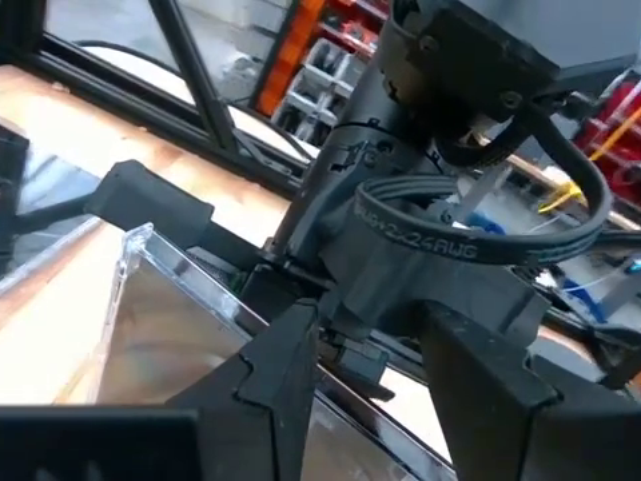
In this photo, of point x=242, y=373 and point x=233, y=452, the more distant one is point x=242, y=373.
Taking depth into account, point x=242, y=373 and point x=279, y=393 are 8 millimeters apart.
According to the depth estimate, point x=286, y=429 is 68 millimeters from the camera.
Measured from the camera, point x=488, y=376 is 70 millimeters away.
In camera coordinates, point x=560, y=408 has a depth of 57 millimeters.
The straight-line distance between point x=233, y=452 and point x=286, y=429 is 27 millimeters.
